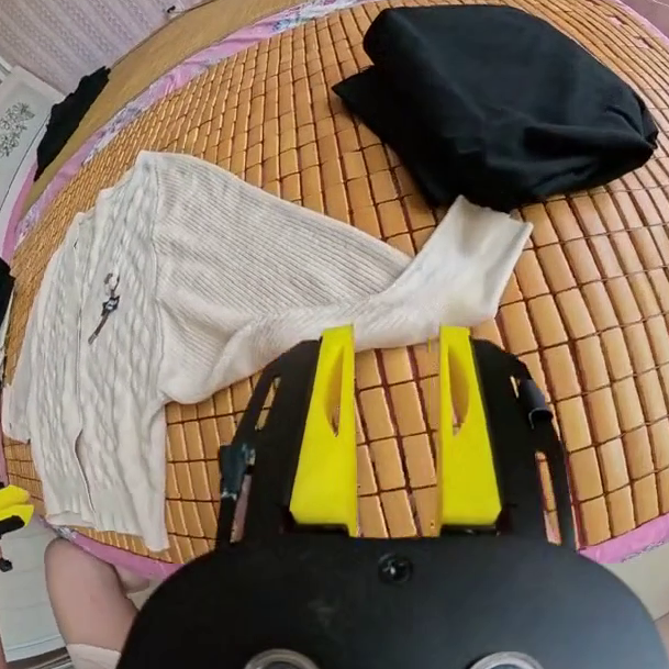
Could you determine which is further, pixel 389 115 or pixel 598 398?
pixel 389 115

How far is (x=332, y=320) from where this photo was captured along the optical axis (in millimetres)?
238

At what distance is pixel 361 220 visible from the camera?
253 millimetres

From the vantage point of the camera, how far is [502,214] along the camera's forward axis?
0.20 meters

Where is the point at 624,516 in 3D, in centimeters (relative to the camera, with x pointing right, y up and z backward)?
(19.9, -13.7, -13.0)

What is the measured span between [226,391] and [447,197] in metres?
0.25

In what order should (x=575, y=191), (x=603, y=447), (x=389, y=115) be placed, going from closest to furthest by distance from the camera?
(x=603, y=447), (x=575, y=191), (x=389, y=115)

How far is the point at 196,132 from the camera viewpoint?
1.281ft

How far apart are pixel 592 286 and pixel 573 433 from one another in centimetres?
11.1

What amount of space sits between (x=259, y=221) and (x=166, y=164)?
0.24 meters

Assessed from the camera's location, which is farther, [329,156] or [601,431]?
[329,156]

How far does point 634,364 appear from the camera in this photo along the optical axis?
0.492ft

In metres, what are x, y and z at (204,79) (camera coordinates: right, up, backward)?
(-0.274, 0.473, -0.448)

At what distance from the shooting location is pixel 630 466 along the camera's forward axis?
13.7 cm

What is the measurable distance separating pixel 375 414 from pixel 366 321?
0.225 ft

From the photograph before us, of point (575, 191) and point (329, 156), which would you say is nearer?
point (575, 191)

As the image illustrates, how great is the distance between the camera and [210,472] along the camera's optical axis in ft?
0.86

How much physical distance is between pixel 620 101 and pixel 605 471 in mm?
331

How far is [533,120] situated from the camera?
17.7 centimetres

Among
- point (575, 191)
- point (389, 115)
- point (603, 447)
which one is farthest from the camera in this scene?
point (389, 115)

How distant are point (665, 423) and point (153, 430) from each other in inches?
17.54

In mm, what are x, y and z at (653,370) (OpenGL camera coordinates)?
(229, -29, -143)

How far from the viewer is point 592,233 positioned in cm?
17.7
